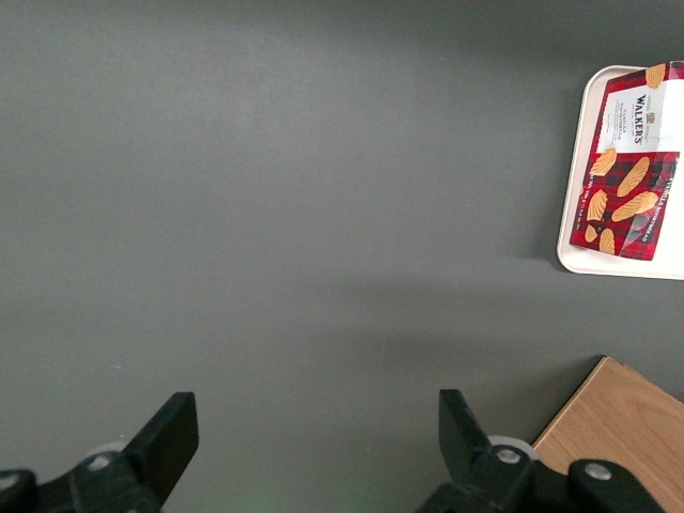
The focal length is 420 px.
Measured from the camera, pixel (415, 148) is 53.9 cm away.
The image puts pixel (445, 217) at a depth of 55.9 cm.
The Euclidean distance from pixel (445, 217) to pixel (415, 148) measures 10.0 cm.
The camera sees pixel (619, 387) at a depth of 54.7 cm.
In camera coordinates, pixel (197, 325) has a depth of 59.1 cm.
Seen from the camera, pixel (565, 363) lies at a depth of 60.5 cm.
